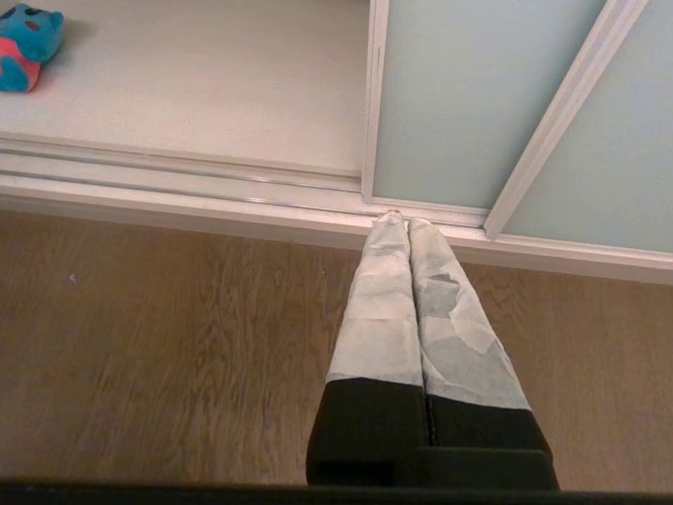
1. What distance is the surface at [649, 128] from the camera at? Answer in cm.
46.2cm.
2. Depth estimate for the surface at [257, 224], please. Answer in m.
0.748m.
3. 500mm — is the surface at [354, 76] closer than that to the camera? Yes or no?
No.
